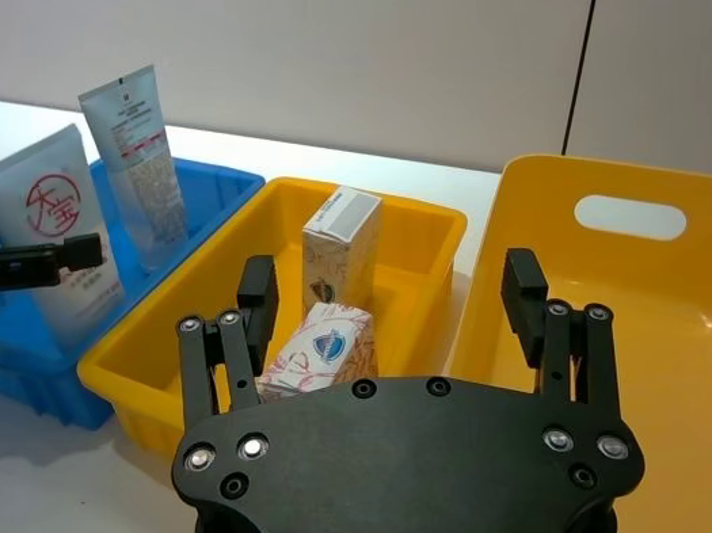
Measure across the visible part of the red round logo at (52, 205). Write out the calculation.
Real size ≈ 3.1 cm
Endpoints: (26, 205), (79, 205)
Size in the image = 79 - 26 = 53 px
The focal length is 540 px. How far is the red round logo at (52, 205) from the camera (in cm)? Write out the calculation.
Depth = focal length * real size / size in the image = 540 * 3.1 / 53 = 31.6 cm
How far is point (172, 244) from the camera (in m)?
0.447
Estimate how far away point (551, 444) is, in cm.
11.1
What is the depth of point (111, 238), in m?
0.518
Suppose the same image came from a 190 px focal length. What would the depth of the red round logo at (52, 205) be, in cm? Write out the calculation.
Depth = focal length * real size / size in the image = 190 * 3.1 / 53 = 11.1 cm
